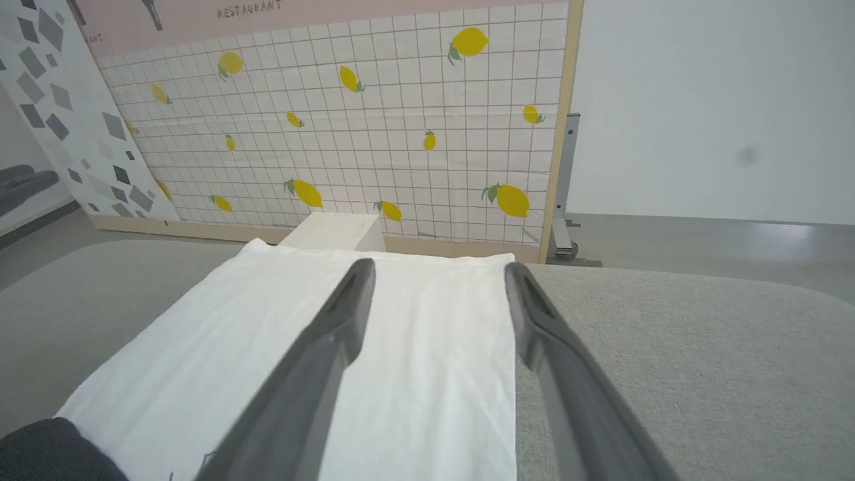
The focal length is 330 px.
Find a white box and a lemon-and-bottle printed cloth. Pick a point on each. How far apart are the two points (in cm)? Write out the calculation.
White box: pixel (328, 231), depth ≈ 92.5 cm
Lemon-and-bottle printed cloth: pixel (423, 426), depth ≈ 22.1 cm
Difference in the image plane ≈ 31.1 cm
Depth difference = 92.5 - 22.1 = 70.4 cm
Total distance = √(difference in the image plane² + depth difference²) = √(31.1² + 70.4²) = 77.0 cm
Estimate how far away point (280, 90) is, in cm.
83.1
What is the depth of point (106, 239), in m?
1.305
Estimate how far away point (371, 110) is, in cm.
80.5
